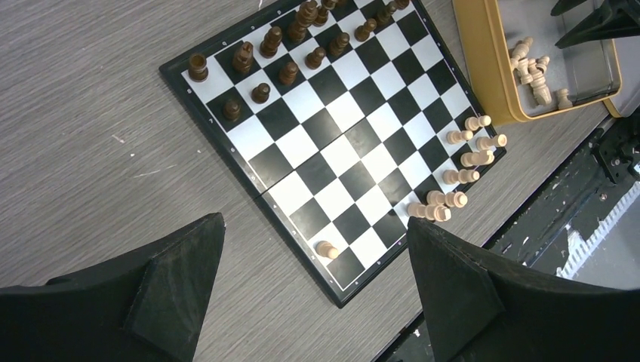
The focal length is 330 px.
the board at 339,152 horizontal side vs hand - Right
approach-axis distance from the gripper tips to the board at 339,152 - 6.1 inches
